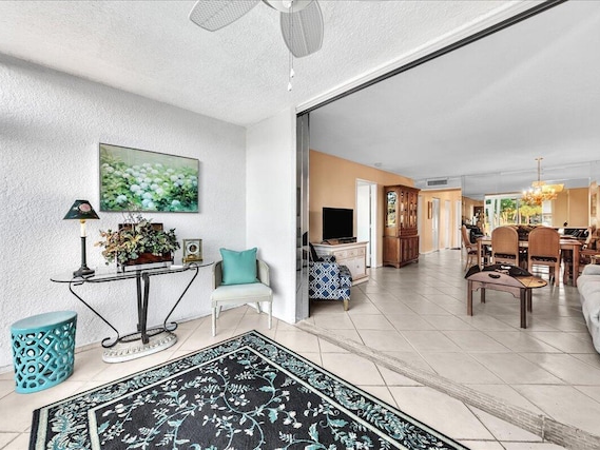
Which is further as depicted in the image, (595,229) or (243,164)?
(595,229)

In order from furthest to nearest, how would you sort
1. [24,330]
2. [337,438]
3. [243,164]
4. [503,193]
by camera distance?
[503,193] > [243,164] > [24,330] > [337,438]

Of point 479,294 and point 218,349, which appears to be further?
point 479,294

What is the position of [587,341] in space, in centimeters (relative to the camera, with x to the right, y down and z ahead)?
(276, 112, 244)

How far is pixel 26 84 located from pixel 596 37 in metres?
4.50

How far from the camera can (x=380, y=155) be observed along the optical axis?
507 centimetres

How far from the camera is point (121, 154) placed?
7.98 ft

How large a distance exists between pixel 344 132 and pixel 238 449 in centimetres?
376

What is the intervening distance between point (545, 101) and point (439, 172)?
4.04m

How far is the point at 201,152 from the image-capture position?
9.99 feet

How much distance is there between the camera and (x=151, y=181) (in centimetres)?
263

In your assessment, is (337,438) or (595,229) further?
(595,229)

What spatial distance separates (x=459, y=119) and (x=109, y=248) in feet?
14.2

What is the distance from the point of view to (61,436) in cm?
133

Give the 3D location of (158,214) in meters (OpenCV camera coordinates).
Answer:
(-1.59, -0.12, 2.70)

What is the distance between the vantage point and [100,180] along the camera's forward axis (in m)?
2.33

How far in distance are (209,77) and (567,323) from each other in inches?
183

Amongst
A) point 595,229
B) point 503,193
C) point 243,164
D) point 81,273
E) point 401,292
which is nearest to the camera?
point 81,273

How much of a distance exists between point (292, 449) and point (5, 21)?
3.21m

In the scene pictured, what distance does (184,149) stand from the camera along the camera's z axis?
2889 mm

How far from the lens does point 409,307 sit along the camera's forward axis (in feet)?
11.3

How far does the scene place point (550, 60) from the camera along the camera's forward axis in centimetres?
216

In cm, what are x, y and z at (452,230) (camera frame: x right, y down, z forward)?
(641, 22, 1050)
